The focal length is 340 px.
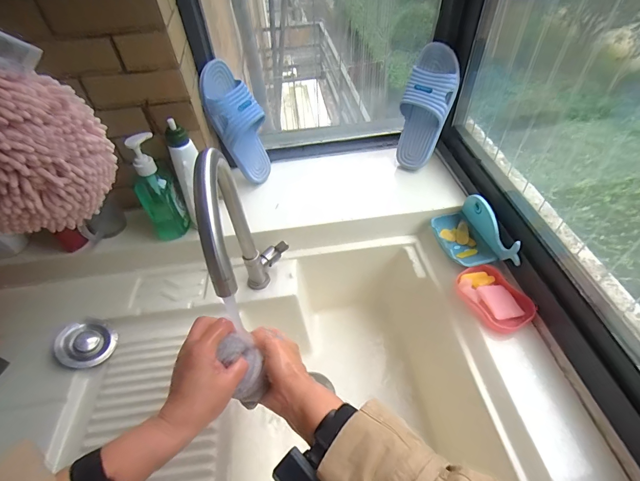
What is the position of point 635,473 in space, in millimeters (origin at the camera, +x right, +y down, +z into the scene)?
(364, 269, 396)

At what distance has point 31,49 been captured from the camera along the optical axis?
11.90 inches

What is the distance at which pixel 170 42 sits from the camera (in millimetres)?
493

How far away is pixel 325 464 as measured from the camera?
30.9cm

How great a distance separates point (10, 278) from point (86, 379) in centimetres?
27.2

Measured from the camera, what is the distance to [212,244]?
33.5cm

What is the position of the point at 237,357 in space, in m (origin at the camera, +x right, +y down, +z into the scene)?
(-0.091, 0.129, 0.381)

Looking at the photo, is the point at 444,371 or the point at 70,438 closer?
the point at 70,438

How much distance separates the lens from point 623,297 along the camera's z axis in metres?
0.564

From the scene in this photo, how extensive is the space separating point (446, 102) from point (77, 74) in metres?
0.625

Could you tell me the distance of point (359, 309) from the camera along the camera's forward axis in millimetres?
786

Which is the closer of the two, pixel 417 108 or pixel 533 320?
pixel 533 320

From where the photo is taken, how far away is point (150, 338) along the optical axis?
0.585 meters

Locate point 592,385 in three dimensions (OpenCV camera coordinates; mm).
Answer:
(366, 195, 463)

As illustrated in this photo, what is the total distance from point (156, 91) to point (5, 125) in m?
0.266

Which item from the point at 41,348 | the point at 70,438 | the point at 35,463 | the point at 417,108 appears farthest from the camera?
the point at 417,108

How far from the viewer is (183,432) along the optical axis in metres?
0.330

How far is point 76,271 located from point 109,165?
376 millimetres

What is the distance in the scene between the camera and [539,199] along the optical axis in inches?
28.21

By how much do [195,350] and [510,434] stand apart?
40.7cm

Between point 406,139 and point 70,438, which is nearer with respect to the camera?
point 70,438

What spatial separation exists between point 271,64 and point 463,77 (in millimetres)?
1207

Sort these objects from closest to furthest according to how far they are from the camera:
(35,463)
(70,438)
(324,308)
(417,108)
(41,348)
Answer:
(35,463)
(70,438)
(41,348)
(417,108)
(324,308)
